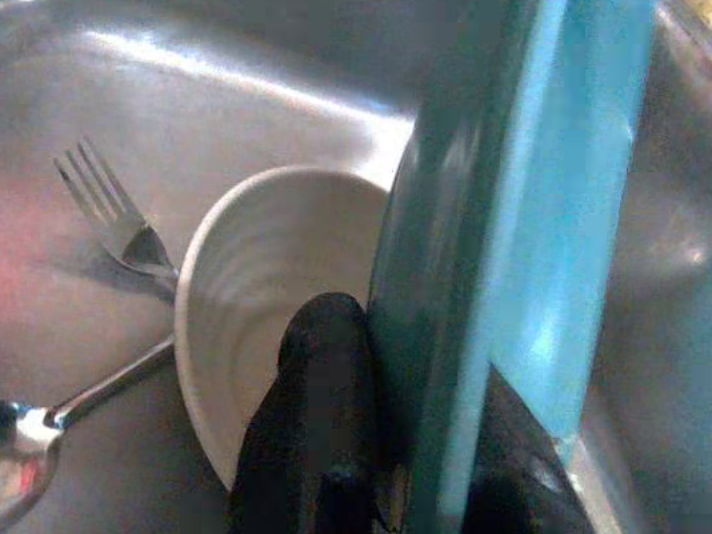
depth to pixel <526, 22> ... 6.1 cm.
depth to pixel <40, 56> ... 21.7 cm.
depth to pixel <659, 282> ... 28.3 cm.
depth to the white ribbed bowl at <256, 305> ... 23.1 cm.
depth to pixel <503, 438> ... 6.4 cm.
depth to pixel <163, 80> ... 26.0 cm.
